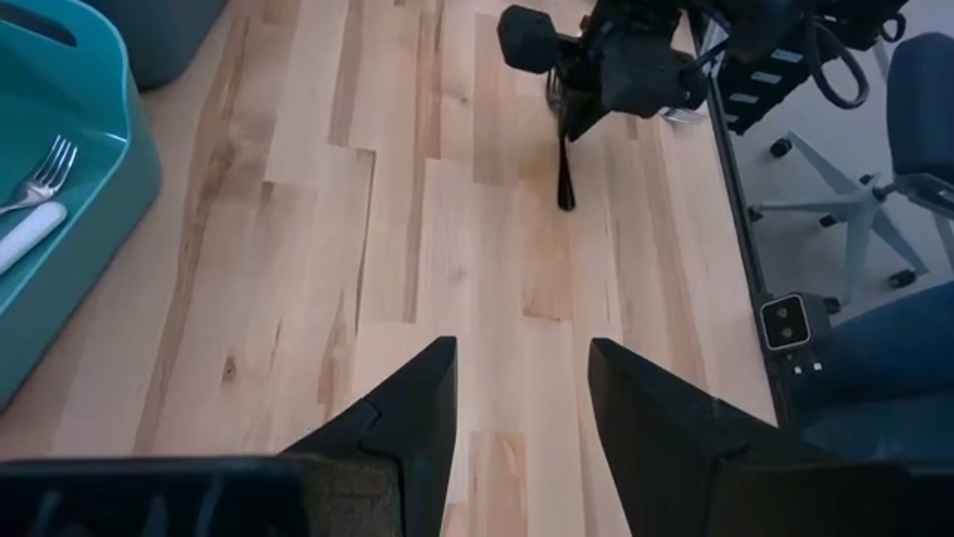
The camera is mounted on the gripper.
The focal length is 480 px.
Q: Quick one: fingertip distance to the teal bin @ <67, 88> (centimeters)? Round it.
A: 42
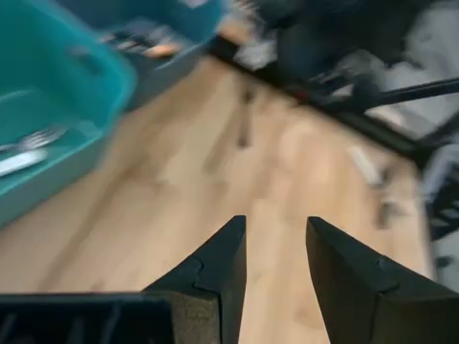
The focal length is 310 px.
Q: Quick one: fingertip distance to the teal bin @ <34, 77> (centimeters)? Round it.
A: 42
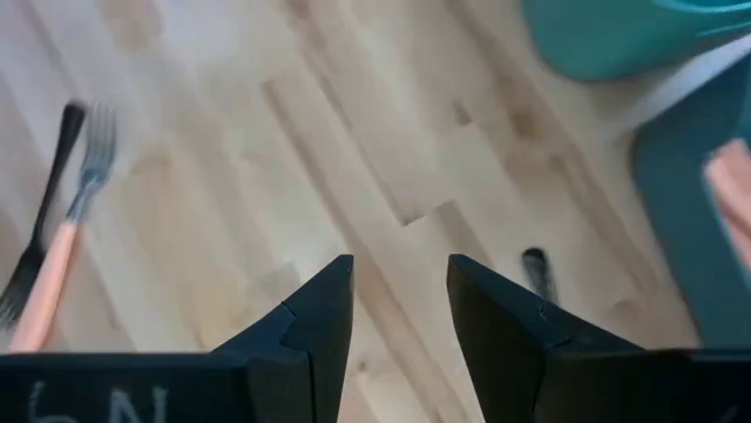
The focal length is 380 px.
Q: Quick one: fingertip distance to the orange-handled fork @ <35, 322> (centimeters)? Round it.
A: 32
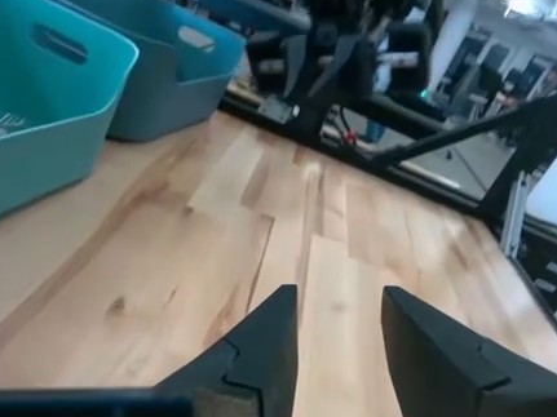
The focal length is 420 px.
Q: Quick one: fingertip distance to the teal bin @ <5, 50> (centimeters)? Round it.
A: 44
